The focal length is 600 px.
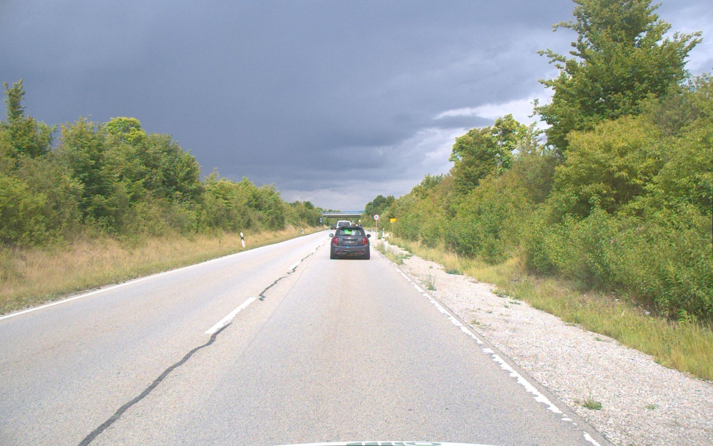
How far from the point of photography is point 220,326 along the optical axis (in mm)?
8980

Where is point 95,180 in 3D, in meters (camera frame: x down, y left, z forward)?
(-1.65, 11.74, 26.41)

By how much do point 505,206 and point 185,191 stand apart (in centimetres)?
2500

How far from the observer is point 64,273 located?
18549mm

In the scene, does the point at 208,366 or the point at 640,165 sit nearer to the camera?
the point at 208,366

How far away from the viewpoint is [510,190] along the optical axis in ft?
78.1

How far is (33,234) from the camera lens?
2062cm

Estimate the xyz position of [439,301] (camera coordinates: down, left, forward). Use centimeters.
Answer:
(158, -155, 1209)

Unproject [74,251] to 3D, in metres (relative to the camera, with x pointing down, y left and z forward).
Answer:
(1.07, 10.23, 21.34)

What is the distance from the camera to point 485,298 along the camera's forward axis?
1402 centimetres

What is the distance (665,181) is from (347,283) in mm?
7907

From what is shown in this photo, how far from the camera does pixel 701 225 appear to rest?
1090 cm

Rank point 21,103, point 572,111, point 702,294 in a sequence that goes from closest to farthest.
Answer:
1. point 702,294
2. point 572,111
3. point 21,103

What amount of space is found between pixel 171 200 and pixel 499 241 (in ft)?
85.2

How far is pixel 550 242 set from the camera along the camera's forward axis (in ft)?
51.6

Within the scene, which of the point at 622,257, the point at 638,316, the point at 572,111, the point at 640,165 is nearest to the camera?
the point at 638,316

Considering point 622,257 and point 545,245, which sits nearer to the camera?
point 622,257

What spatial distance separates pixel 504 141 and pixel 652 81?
19.5 m

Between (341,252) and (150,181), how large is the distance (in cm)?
1614

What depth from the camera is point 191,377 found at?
6.13 m

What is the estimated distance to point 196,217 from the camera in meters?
41.8

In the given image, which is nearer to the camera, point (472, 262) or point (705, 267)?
point (705, 267)

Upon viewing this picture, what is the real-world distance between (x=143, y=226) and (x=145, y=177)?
16.0 ft
